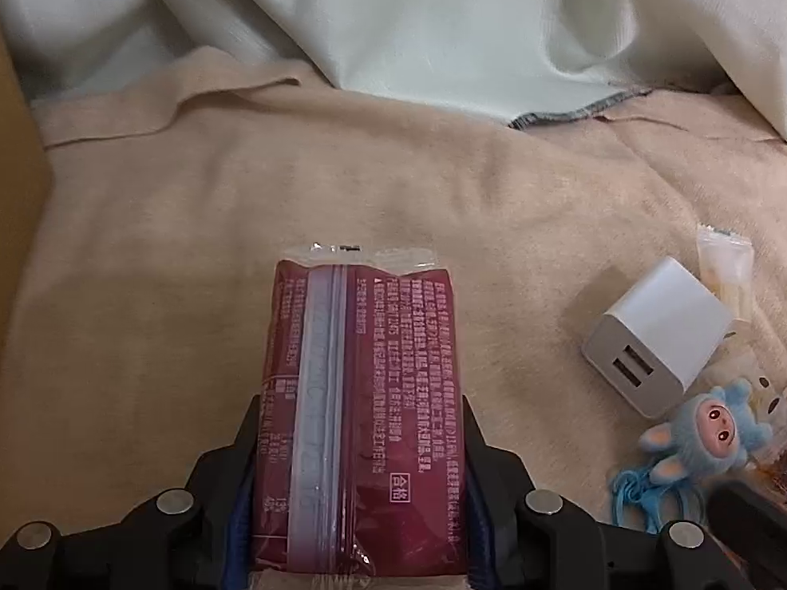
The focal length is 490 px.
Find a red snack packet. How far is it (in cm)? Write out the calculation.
Location: (361, 447)
Edges: (260, 415), (461, 424)
Apparent size = √((461 − 260)² + (424 − 415)²) = 201 px
True size ≈ 3.9 cm
Depth = focal length × true size / apparent size = 490 × 3.9 / 201 = 9.5 cm
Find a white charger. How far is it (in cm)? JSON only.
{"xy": [662, 332], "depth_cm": 13.5}
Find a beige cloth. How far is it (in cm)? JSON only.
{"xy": [140, 325], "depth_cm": 15.9}
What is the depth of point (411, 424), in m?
0.091
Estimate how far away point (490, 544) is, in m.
0.071
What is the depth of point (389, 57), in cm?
24.2
